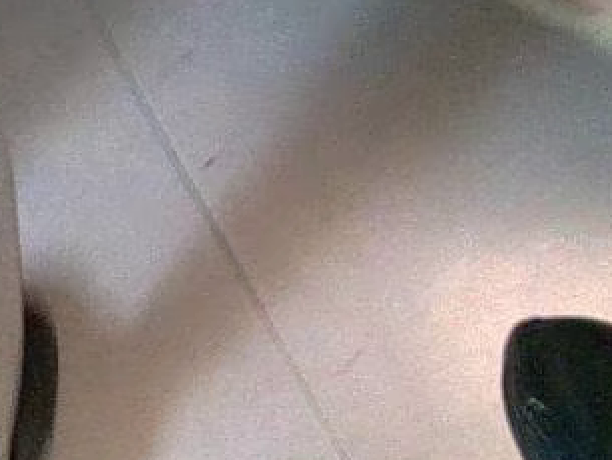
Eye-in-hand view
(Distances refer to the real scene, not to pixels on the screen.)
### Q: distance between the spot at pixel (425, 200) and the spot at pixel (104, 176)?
About 9.2 in.

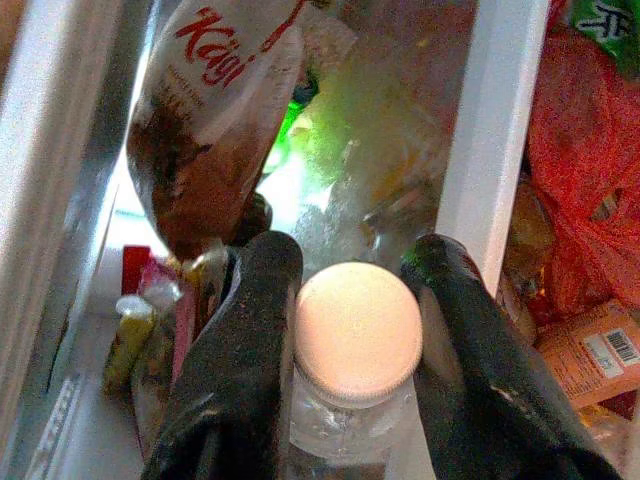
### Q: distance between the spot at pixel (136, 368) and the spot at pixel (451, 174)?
About 15.5 in.

